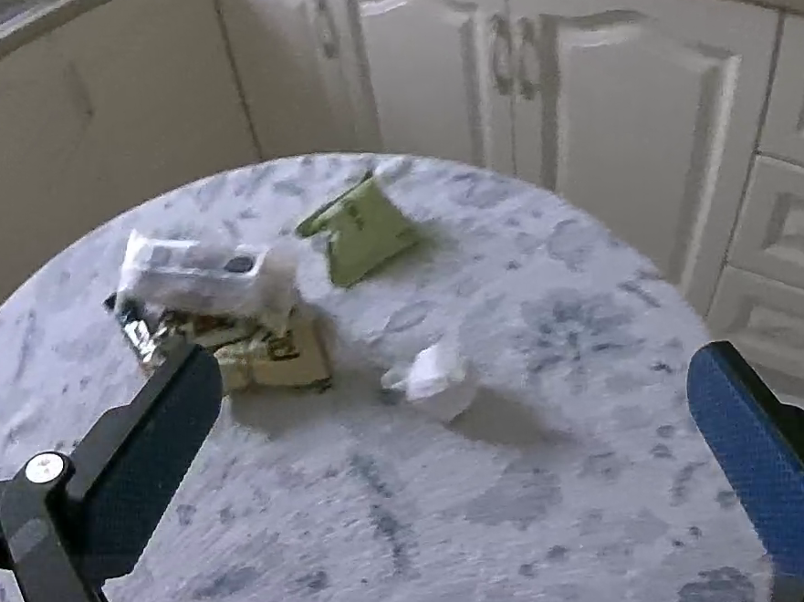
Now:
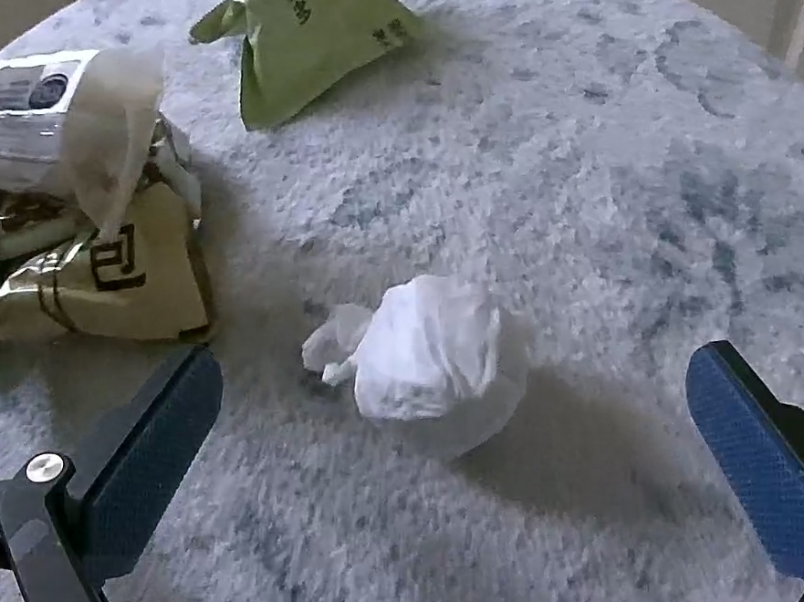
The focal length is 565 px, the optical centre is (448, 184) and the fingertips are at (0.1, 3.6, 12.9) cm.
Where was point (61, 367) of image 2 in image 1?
[242, 406]
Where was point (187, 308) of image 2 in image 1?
[316, 369]
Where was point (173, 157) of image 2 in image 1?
[299, 299]
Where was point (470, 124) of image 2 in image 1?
[450, 283]
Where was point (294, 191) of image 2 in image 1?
[363, 317]
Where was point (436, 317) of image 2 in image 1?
[441, 358]
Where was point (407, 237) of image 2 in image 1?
[422, 336]
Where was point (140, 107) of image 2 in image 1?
[292, 275]
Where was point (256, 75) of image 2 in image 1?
[335, 258]
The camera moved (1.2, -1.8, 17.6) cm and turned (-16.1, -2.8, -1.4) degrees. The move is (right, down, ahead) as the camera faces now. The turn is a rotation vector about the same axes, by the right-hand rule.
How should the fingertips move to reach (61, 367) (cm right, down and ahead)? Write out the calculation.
Same point in image 1: (242, 406)
Lens distortion: too large to triangulate
Depth by eye ≈ 13.6 cm
Right of the camera ≈ -11.8 cm
Down from the camera ≈ 5.6 cm
Offset = (right, down, depth) - fingertips = (-11.8, 5.6, 13.6) - (0.1, 3.6, 12.9) = (-11.9, 2.0, 0.7) cm
Between the fingers? no
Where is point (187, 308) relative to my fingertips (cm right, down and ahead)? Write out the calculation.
Same point in image 1: (316, 369)
Lens distortion: too large to triangulate
Depth by eye ≈ 13.4 cm
Right of the camera ≈ -6.8 cm
Down from the camera ≈ 3.3 cm
Offset = (right, down, depth) - fingertips = (-6.8, 3.3, 13.4) - (0.1, 3.6, 12.9) = (-6.9, -0.3, 0.5) cm
Between the fingers? no
